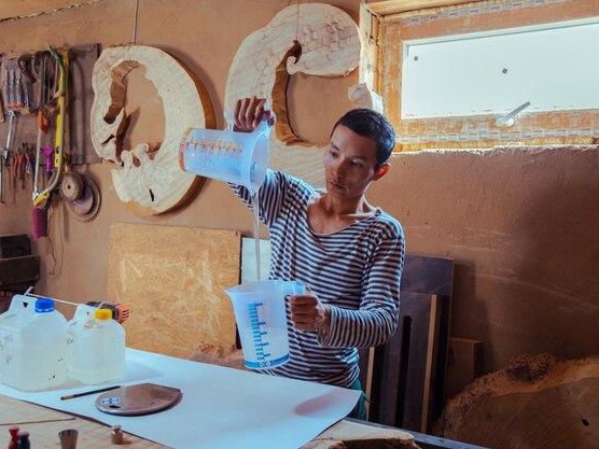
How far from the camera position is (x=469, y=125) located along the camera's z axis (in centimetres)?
238

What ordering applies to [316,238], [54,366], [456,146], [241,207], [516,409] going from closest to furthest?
[54,366]
[316,238]
[516,409]
[456,146]
[241,207]

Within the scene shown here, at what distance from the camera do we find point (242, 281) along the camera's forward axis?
279 cm

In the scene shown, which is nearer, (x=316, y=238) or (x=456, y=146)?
(x=316, y=238)

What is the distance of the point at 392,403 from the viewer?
225 cm

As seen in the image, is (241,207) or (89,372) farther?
(241,207)

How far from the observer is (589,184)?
81.2 inches

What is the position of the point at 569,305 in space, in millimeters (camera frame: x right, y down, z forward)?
(984, 295, 2084)

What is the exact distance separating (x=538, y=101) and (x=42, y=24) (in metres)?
3.08

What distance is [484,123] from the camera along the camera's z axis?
7.72ft

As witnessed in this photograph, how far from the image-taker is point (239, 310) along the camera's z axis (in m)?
1.34

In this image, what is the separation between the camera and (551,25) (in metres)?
2.24

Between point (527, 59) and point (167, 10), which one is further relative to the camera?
point (167, 10)

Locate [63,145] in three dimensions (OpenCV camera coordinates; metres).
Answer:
(-1.46, -0.48, 3.46)

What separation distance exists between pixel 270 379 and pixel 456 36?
1.69 metres

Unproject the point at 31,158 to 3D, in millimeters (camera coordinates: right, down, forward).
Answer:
(-1737, -426, 3644)

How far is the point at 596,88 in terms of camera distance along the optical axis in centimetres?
217

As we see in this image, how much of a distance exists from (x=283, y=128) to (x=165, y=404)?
165 cm

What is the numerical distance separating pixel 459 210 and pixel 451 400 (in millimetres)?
745

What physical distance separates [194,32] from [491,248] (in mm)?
1919

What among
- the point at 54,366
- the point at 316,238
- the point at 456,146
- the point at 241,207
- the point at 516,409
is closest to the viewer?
the point at 54,366

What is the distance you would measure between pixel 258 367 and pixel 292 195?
0.62 metres

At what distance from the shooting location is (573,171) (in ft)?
6.84
